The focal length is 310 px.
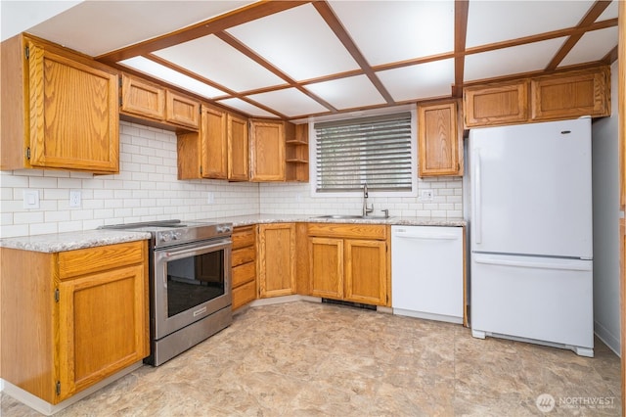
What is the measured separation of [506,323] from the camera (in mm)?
2523

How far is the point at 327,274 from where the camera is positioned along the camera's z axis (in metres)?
3.42

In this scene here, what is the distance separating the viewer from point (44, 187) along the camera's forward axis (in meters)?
2.10

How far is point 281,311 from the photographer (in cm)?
328

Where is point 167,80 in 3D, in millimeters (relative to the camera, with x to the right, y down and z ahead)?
(-1213, -1066, 2576)

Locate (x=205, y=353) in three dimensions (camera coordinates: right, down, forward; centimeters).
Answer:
(-83, 112, 238)

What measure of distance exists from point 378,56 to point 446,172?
4.87ft

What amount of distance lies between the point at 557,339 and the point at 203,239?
2883 mm

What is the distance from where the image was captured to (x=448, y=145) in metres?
3.13

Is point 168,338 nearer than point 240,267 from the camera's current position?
Yes

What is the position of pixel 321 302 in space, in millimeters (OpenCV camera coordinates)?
(95, 1078, 3525)

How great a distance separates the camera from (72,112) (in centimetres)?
200

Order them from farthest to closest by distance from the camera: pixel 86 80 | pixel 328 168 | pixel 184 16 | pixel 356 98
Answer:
pixel 328 168, pixel 356 98, pixel 86 80, pixel 184 16

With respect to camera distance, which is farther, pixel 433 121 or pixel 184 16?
pixel 433 121

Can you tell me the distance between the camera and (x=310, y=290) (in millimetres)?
3516

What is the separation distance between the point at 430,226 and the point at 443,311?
0.81m

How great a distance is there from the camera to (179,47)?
6.63 feet

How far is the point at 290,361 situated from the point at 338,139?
2737 millimetres

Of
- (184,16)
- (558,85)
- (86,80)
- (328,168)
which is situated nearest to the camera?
(184,16)

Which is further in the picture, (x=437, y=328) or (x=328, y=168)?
(x=328, y=168)

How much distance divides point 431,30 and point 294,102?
5.39 feet

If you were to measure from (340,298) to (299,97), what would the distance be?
7.01 ft

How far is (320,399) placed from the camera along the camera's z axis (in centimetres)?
183
